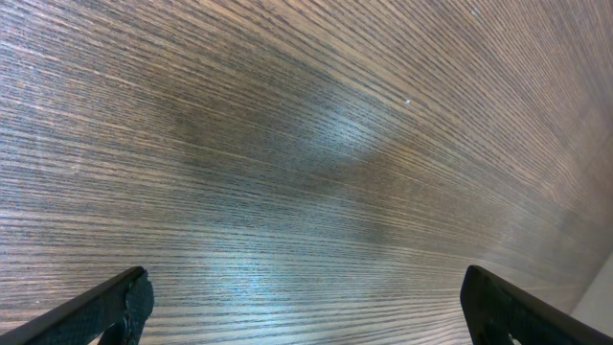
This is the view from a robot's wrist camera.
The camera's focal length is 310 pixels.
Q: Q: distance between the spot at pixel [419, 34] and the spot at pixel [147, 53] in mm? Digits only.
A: 125
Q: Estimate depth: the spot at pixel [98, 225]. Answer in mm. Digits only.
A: 111
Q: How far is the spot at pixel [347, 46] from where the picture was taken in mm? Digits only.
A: 137
